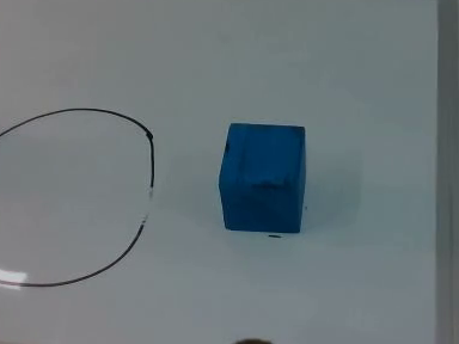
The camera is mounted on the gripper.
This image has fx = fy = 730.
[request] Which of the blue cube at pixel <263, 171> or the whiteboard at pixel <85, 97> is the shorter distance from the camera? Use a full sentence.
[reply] Between the blue cube at pixel <263, 171> and the whiteboard at pixel <85, 97>, the one that comes first in depth is the blue cube.
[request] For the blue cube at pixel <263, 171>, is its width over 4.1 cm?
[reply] yes
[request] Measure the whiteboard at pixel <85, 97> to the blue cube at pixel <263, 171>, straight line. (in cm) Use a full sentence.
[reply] The actual distance between the whiteboard at pixel <85, 97> and the blue cube at pixel <263, 171> is close to 20.3 cm.
